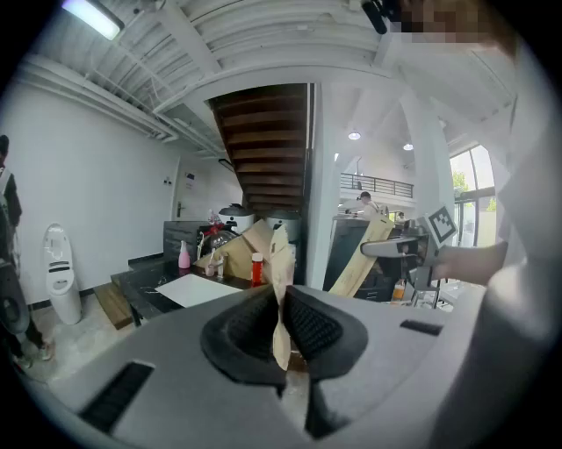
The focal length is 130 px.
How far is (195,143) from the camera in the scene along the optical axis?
2290 millimetres

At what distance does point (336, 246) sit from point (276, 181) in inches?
70.76

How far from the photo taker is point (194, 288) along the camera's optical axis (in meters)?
0.703

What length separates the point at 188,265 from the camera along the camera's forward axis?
84.6cm

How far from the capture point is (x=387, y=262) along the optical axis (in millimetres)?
227

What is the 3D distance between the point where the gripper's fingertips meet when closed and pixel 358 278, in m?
0.221

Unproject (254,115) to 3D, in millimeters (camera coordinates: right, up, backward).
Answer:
(-358, 1486, -1524)

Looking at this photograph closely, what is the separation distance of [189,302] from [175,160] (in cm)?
289.3

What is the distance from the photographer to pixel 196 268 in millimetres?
866

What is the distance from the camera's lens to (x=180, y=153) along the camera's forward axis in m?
2.269

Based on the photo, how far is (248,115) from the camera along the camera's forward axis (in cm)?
153.5

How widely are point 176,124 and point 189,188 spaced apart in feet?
5.106

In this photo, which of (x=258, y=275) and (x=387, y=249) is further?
(x=258, y=275)

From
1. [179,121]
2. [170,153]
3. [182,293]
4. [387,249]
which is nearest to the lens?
[387,249]

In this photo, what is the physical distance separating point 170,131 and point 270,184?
2.080m

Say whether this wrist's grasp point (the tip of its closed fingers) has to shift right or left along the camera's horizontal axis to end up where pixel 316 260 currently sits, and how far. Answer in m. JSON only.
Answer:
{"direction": "right", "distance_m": 0.268}

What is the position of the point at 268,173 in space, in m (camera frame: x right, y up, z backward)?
(-0.222, 0.923, -2.391)

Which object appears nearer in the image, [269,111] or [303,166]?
[269,111]

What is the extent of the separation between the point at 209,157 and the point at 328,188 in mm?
3159

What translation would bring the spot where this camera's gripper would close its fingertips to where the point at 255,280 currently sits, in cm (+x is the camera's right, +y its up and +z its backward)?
(-14.9, -27.6, -59.8)

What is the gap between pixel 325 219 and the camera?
95.2 cm

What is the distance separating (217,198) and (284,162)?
2633 mm

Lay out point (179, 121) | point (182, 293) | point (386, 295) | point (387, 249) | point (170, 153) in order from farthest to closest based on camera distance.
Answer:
point (170, 153) → point (179, 121) → point (386, 295) → point (182, 293) → point (387, 249)

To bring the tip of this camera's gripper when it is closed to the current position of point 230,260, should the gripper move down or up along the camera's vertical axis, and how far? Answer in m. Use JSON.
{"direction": "down", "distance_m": 0.202}

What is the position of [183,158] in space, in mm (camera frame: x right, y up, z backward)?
(-2137, 1429, -2400)

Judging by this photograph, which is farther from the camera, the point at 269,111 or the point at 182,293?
the point at 269,111

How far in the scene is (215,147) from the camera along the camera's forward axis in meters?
2.469
